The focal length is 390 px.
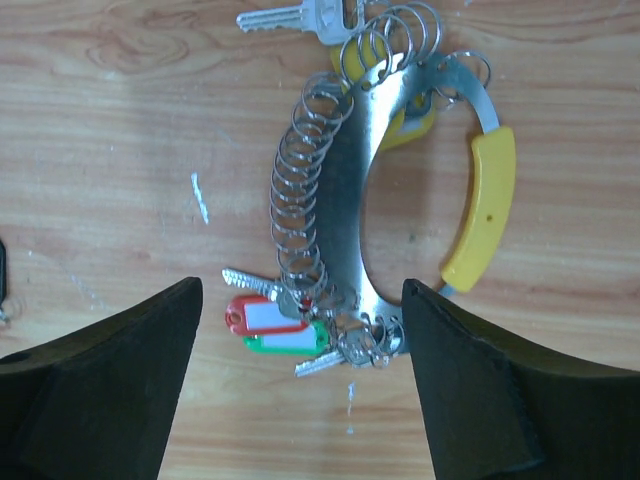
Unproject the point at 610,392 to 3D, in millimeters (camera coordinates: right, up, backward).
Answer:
(34, -18, -45)

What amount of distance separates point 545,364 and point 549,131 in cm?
14.1

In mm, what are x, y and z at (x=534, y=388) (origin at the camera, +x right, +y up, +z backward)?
(34, -24, -60)

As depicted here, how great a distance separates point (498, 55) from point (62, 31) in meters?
0.19

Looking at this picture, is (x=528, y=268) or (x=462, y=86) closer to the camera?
(x=462, y=86)

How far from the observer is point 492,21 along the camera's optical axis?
0.16 m

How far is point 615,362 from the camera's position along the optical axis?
0.711 feet

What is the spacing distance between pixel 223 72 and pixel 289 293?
0.11 metres

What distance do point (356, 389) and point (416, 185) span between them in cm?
12.8

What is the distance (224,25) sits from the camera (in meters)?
0.17

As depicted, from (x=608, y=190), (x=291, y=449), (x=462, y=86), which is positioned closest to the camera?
(x=462, y=86)

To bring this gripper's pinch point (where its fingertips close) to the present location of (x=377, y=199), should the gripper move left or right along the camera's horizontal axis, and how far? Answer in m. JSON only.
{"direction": "right", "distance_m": 0.036}

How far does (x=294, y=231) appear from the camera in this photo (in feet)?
0.65

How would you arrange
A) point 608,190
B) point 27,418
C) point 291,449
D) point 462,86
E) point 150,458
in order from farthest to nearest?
point 291,449, point 608,190, point 462,86, point 150,458, point 27,418

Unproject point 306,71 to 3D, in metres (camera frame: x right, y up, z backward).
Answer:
(-0.005, 0.073, -0.170)

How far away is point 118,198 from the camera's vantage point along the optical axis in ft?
0.65

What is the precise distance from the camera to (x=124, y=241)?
205 millimetres

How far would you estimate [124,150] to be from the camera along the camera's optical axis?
0.614ft

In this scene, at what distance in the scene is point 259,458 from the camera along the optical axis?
0.26 metres

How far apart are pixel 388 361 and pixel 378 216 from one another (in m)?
0.09

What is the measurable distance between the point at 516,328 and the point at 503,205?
0.08m

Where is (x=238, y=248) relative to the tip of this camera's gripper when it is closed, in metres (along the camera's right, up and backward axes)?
(-0.035, 0.014, -0.054)

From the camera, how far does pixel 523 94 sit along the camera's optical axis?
0.553 ft

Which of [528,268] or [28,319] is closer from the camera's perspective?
[528,268]

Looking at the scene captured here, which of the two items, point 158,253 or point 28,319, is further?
point 28,319

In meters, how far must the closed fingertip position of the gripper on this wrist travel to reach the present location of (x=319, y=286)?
0.05

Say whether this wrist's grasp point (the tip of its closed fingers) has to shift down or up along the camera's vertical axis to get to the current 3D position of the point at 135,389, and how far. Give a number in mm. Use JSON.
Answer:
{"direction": "down", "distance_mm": 19}
